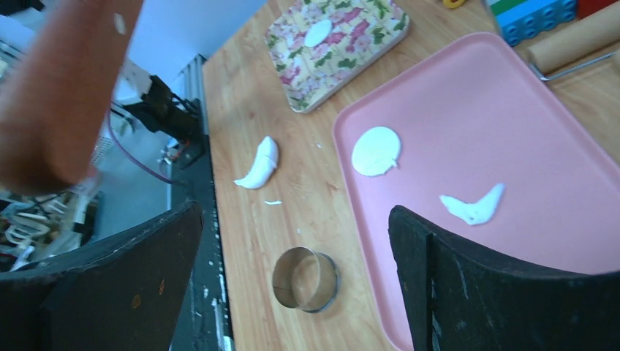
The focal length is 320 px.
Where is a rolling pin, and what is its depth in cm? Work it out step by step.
Location: (577, 36)
Endpoints: (570, 25), (585, 54)
Size in pixels = √((585 − 570)² + (54 − 25)²) = 33 px
True size ≈ 3.0 cm
Distance from the camera = focal length × true size / size in pixels = 320 × 3.0 / 33 = 29.1 cm
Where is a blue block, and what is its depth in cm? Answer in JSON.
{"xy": [533, 18], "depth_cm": 31.2}
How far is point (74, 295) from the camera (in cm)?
6.6
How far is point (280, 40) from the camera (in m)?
0.645
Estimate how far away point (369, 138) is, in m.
0.399
